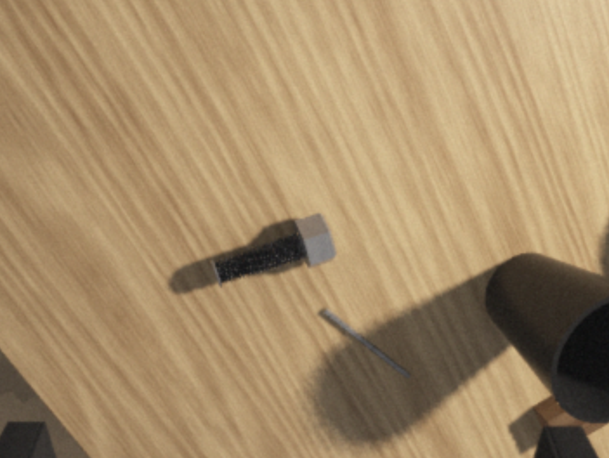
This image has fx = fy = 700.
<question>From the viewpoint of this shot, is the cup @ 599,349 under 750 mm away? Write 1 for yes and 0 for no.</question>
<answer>1</answer>
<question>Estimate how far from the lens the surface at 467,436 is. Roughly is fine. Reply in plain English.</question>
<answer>The surface at 467,436 lies at roughly 453 mm from the camera.</answer>
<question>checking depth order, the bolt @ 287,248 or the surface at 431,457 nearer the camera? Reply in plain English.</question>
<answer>Between the bolt @ 287,248 and the surface at 431,457, the lens is nearest to the bolt @ 287,248.</answer>
